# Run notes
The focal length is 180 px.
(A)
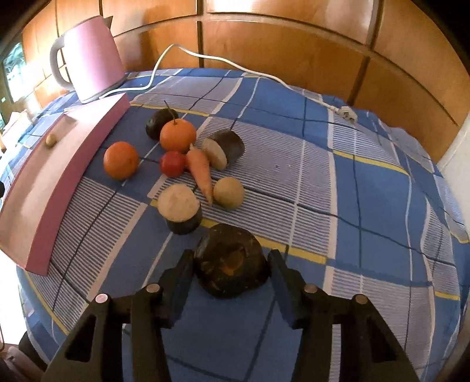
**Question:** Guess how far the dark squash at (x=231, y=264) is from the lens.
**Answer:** 103 mm.

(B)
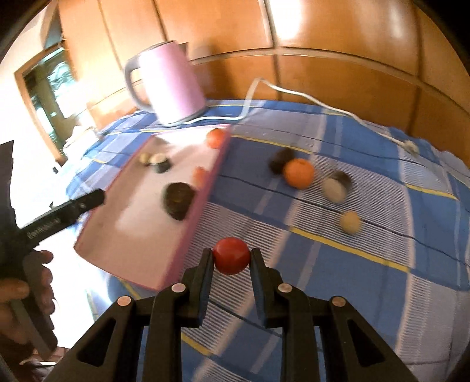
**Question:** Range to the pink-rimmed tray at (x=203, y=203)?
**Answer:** 223 mm.

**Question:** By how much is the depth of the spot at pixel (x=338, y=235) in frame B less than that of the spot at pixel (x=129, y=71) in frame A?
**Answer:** 218 mm.

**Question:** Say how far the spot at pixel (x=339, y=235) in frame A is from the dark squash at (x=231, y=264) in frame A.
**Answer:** 108 mm.

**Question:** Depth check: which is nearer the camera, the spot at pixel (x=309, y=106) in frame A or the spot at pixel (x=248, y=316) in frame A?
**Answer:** The spot at pixel (x=248, y=316) in frame A.

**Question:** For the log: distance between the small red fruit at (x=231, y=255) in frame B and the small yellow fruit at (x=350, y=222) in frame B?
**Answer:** 139 mm.

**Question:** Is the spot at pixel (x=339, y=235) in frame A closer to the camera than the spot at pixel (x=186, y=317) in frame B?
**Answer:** No.

